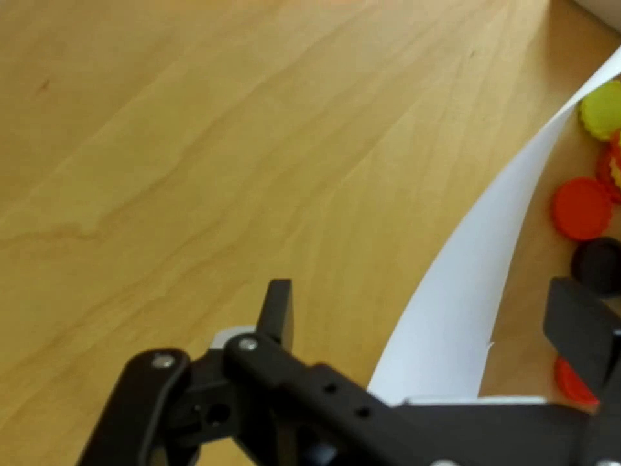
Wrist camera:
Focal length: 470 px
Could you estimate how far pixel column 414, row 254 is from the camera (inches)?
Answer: around 8.6 in
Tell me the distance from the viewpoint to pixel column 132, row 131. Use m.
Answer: around 0.196 m
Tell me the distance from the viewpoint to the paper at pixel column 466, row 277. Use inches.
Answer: around 7.9 in
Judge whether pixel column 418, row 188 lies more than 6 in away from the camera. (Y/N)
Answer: Y
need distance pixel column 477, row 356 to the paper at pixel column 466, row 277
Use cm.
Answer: around 4.4 cm
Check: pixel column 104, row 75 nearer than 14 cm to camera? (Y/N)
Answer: N
